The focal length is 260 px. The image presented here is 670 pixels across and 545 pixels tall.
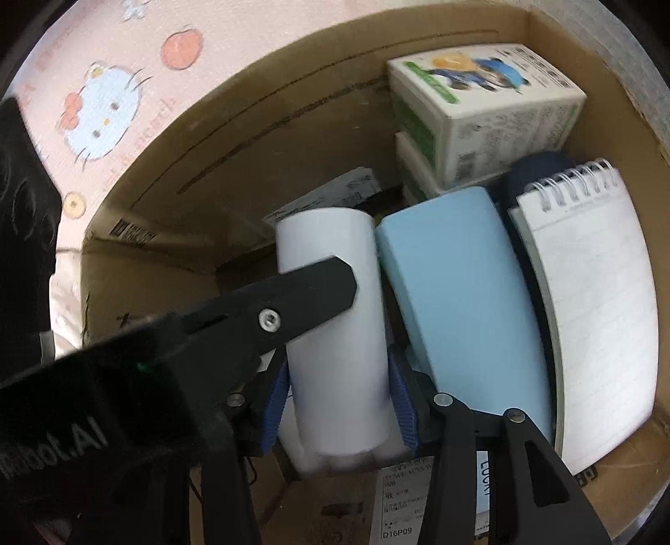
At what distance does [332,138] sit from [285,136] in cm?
2.5

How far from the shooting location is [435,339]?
0.09m

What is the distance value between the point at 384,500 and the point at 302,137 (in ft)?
0.76

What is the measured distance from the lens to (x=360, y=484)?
0.16m

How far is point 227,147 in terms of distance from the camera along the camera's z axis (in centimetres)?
10.3

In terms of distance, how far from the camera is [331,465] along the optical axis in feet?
0.60

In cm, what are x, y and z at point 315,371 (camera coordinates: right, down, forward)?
(-0.6, 3.3, 9.4)

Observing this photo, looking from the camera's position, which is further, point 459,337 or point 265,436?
point 459,337

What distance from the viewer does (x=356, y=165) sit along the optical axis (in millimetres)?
142

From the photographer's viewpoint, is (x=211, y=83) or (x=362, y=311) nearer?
(x=362, y=311)

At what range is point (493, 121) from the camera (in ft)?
0.21

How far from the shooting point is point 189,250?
177 millimetres

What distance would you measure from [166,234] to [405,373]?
6.59 inches

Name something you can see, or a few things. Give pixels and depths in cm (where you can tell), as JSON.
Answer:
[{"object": "spiral notepad", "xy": [595, 293]}, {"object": "box", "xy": [251, 126], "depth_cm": 9.6}, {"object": "white roll", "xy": [327, 251], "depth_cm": 9.5}, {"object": "light blue case", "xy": [452, 293], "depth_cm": 9.2}]

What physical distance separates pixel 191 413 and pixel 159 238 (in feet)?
0.51

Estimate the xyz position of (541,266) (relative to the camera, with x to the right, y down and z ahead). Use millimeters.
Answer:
(75, -6, 69)

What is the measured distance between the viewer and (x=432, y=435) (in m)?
0.06

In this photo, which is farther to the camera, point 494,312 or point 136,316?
point 136,316
